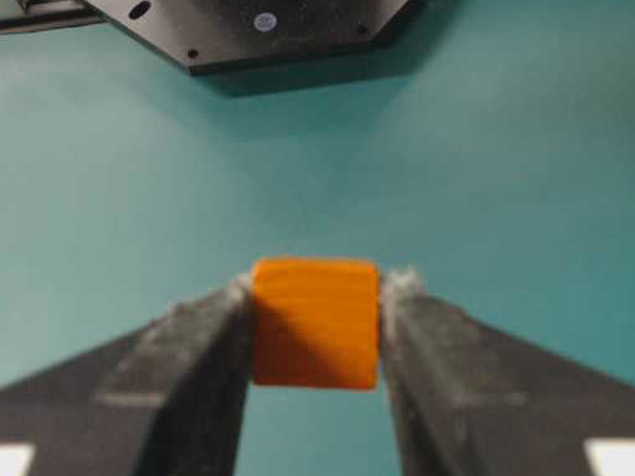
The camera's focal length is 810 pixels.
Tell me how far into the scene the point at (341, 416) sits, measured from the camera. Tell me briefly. Roughly 28.1 centimetres.
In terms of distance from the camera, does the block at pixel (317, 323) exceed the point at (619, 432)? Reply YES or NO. YES
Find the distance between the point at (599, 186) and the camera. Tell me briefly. 31.8 centimetres or so.
